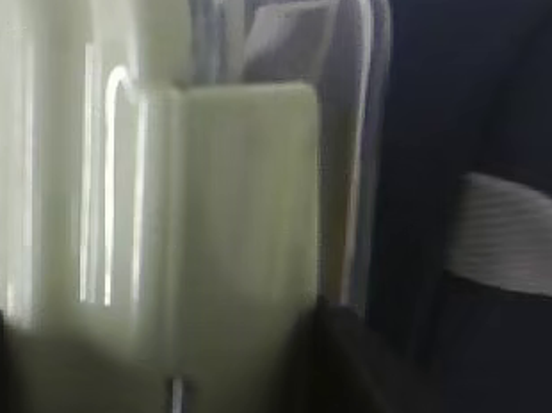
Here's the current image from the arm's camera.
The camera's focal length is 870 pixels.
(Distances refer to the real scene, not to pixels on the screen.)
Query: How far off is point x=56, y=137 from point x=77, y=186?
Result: ~0.6 centimetres
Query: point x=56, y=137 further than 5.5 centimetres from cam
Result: yes
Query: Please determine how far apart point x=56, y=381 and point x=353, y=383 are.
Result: Around 3.4 centimetres.
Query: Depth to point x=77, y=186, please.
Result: Approximately 9.7 centimetres.
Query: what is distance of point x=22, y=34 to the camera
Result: 9.8 centimetres, roughly.
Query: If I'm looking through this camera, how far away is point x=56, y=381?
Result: 10.1 centimetres or so.
